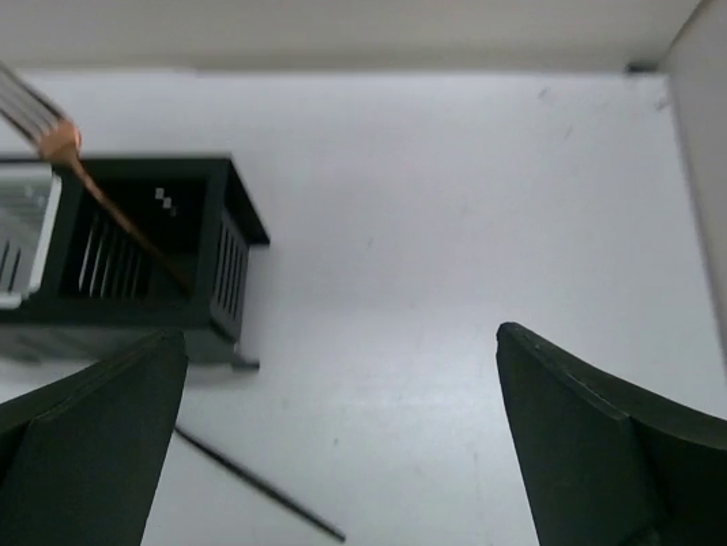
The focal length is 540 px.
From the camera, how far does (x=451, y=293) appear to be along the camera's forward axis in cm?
41.9

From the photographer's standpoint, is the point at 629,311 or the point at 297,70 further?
the point at 297,70

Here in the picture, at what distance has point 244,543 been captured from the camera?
363mm

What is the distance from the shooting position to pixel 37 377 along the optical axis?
0.406m

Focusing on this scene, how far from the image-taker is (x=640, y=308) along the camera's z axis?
1.344 feet

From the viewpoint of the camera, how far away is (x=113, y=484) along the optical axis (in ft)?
0.344

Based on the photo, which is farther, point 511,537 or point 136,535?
point 511,537

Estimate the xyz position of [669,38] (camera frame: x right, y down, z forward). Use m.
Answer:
(0.270, -0.207, 0.470)

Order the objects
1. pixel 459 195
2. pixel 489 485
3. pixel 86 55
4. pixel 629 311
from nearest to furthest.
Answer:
1. pixel 489 485
2. pixel 629 311
3. pixel 459 195
4. pixel 86 55

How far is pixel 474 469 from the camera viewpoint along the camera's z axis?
37.4 centimetres

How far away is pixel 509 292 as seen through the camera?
0.417 m

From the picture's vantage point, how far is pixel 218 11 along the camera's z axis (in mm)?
443

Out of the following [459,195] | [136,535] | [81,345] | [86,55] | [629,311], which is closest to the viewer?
[136,535]

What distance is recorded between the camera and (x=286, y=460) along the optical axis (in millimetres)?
380

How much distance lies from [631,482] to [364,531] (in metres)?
0.324

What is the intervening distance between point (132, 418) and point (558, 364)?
89 mm

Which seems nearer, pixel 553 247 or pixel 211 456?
pixel 211 456

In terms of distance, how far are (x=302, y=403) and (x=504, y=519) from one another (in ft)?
0.523

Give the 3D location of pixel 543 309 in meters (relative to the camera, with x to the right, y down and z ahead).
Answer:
(0.138, 0.028, 0.412)

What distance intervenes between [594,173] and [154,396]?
0.422 metres

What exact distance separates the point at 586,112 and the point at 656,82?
0.075 meters

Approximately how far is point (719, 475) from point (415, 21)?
0.463m

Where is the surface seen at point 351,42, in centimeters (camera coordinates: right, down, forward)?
(-1.0, -20.7, 48.0)
